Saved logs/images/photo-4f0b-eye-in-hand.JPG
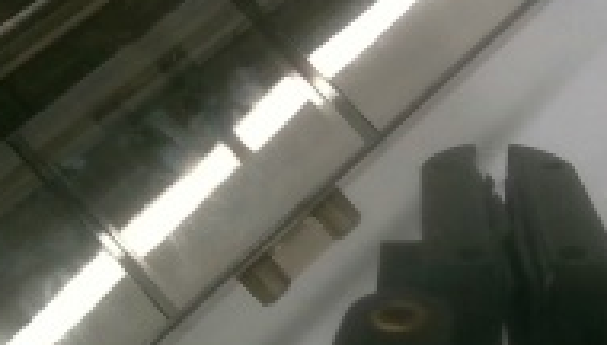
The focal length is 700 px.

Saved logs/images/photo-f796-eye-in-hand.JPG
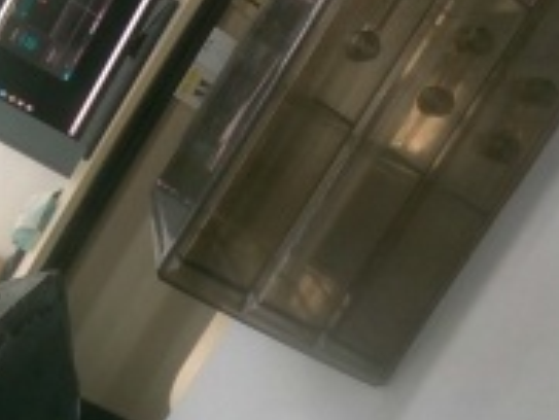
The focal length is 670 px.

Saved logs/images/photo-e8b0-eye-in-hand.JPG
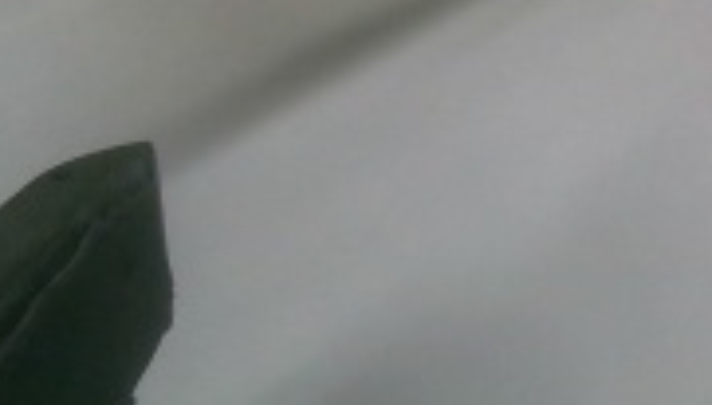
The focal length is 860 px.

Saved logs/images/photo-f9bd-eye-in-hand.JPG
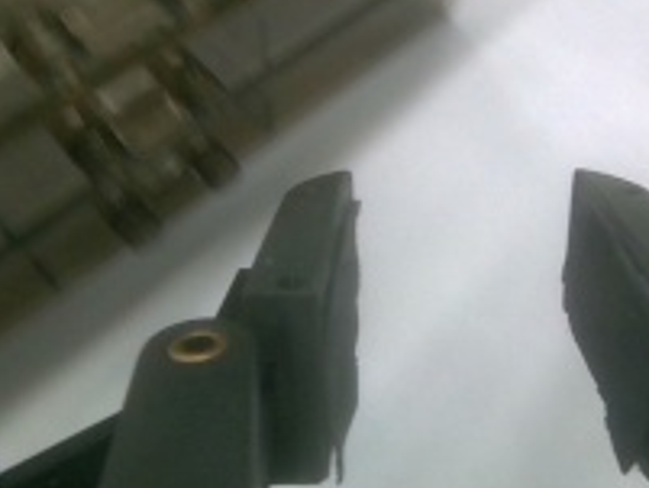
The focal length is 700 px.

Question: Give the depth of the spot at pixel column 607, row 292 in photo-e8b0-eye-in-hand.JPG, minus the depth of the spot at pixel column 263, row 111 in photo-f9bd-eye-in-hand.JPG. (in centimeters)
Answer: -5.2

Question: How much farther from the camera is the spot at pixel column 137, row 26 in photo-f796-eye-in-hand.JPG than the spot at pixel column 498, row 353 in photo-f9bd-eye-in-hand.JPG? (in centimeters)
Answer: 157.6

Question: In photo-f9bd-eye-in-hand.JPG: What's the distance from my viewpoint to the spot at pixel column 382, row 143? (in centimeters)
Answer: 21.7

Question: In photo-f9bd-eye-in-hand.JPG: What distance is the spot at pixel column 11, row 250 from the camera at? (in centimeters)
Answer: 16.4

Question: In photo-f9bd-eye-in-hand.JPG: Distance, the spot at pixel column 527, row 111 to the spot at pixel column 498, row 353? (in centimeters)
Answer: 8.3

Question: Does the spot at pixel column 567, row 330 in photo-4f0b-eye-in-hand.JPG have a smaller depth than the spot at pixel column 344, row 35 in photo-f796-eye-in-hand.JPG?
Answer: Yes.

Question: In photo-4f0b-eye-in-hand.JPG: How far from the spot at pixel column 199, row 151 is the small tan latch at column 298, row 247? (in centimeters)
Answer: 10.6

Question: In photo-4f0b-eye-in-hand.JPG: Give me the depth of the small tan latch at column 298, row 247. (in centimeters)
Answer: 18.4

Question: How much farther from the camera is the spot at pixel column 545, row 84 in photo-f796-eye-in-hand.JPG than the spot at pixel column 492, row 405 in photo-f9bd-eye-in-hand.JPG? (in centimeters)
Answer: 6.6

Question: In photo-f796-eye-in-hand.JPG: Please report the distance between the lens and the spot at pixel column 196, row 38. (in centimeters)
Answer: 143.5

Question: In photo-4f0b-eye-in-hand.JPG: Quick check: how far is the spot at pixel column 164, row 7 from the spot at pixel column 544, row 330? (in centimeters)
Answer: 15.9

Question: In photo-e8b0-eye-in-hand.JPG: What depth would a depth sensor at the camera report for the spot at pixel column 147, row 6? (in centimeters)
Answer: 18.0

